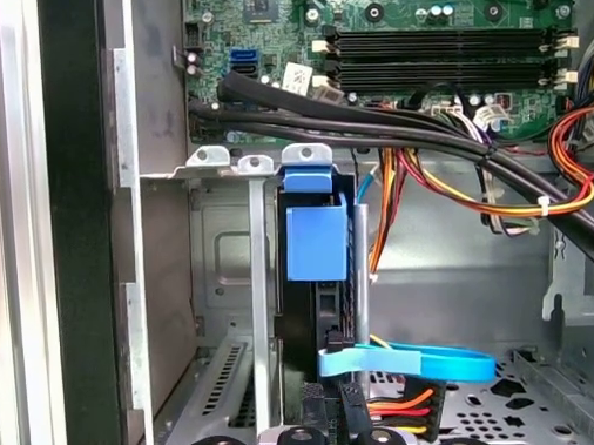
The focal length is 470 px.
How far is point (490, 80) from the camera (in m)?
0.29
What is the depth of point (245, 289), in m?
0.32
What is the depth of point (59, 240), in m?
0.15
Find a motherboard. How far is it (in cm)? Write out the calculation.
Location: (376, 17)
Opposite edges: (185, 24), (557, 36)
Span in pixels = sqrt((557 - 185)^2 + (36 - 24)^2) = 372 px
Real span: about 22.9 cm
Distance = focal length * real span / span in pixels = 470 * 22.9 / 372 = 28.9 cm
